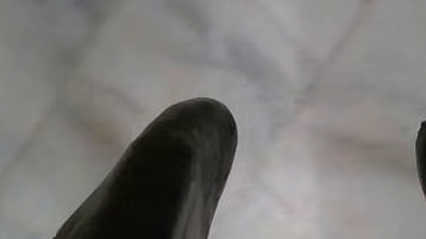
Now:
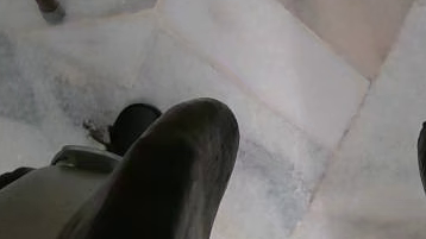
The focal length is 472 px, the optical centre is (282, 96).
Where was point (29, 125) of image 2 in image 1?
out of view
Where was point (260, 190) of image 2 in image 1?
[248, 95]
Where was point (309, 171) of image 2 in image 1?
[299, 81]
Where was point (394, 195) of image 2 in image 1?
[380, 117]
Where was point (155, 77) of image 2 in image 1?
out of view
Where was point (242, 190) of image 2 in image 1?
[230, 90]
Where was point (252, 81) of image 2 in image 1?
out of view
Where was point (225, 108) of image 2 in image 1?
on the gripper
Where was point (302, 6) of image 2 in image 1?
out of view
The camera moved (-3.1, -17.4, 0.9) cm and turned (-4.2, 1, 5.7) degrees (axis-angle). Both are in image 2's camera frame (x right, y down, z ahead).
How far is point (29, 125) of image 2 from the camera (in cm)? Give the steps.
In image 1: out of view, so can't triangulate
Estimated depth ≈ 59.0 cm
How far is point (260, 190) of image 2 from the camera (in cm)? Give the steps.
In image 1: (248, 95)
Lens distortion: small
With the camera's turn undone = (248, 95) rotated by (4.2, -1, -5.7) degrees = (238, 64)
Parallax in y = 64 - 190 = -126 px
Pixels from centre = 64 - 96 = -32 px
Depth = (focal length × move down - pixels from centre × move ahead) / parallax = (472 × (-17.4) - (-32) × 0.9) / (-126) = (-8212.8 - (-28.8)) / (-126) = -8184 / (-126) = 65.0 cm
